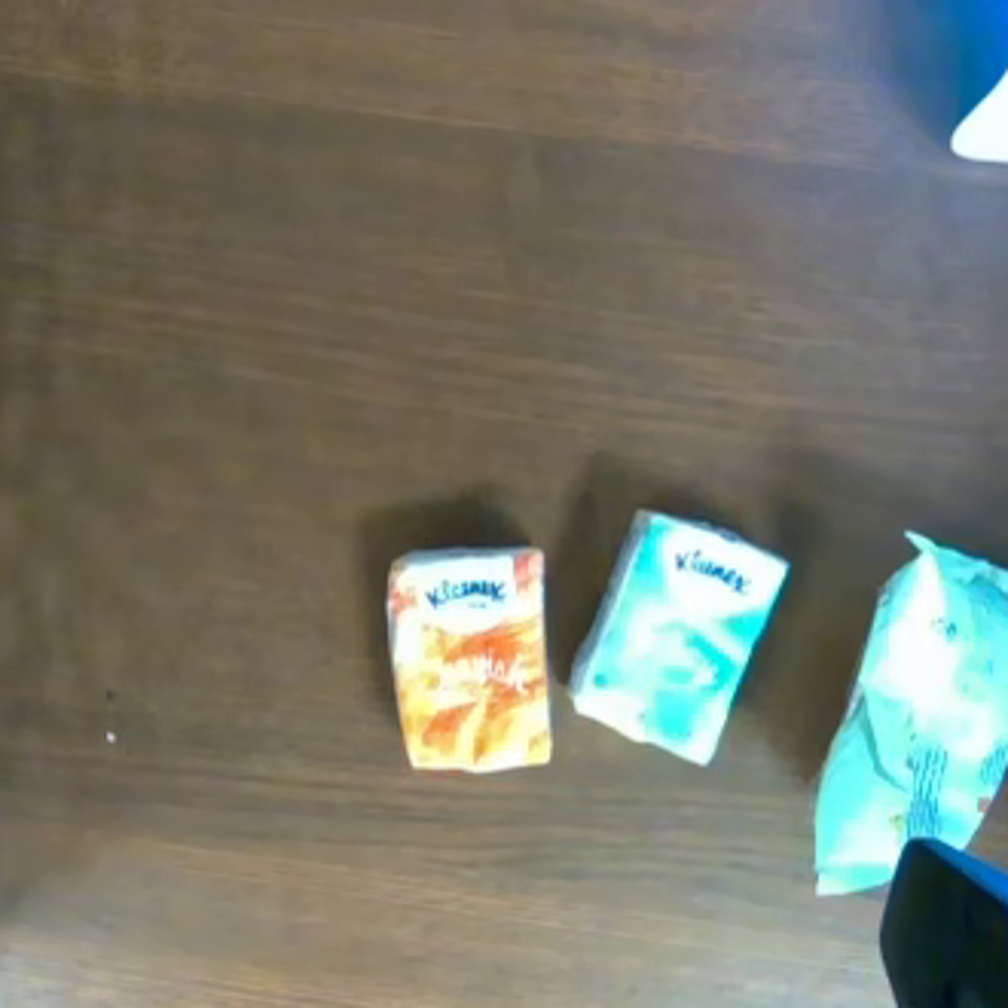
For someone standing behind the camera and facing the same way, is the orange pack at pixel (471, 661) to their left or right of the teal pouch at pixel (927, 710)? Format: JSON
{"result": "left"}
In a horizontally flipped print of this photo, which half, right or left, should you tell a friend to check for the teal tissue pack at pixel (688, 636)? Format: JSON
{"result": "left"}
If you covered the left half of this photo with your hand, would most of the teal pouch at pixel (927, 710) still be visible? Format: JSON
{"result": "yes"}
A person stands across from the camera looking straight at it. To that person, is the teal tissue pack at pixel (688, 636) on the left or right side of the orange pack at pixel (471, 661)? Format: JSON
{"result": "left"}
